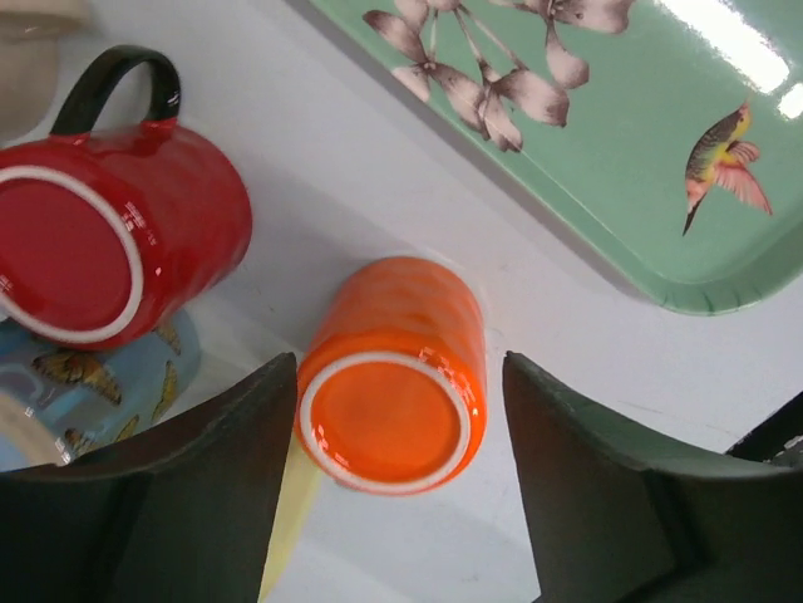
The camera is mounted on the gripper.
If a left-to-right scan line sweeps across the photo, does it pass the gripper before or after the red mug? after
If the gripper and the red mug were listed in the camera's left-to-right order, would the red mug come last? no
